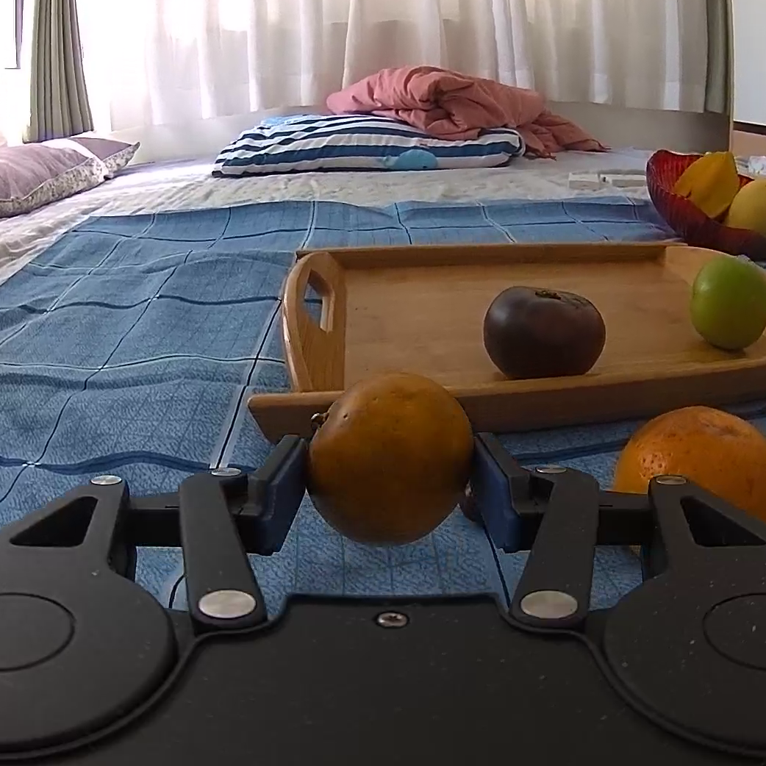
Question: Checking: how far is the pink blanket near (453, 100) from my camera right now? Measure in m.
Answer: approx. 1.196 m

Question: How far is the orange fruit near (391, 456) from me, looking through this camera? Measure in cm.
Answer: approx. 12.6 cm

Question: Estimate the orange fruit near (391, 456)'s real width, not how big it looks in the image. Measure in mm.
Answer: approx. 40 mm

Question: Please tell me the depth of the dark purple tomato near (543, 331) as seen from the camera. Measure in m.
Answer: approx. 0.270 m

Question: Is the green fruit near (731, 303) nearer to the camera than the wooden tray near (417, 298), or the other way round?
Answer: the green fruit

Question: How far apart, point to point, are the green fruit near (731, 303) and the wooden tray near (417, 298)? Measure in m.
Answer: approx. 0.227 m

